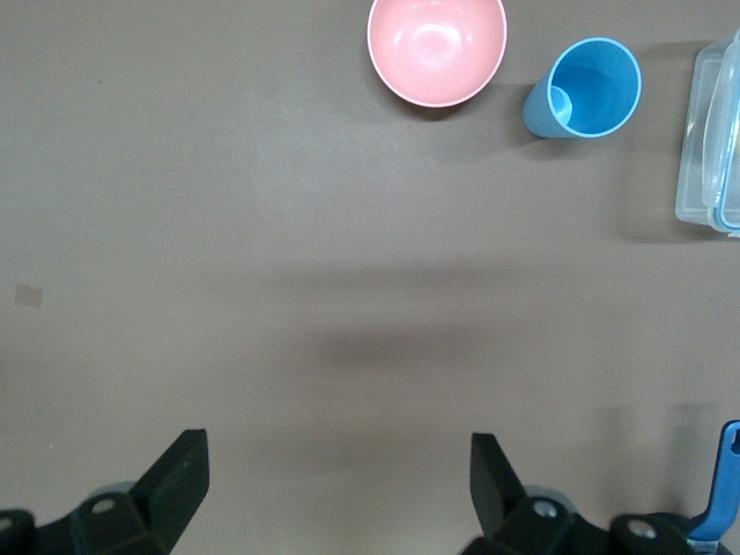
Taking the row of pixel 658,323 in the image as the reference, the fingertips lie below it.
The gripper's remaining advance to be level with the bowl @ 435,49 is 0.336 m.
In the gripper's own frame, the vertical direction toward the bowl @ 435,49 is up.
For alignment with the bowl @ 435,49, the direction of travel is right.
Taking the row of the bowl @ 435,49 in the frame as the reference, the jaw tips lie below it.
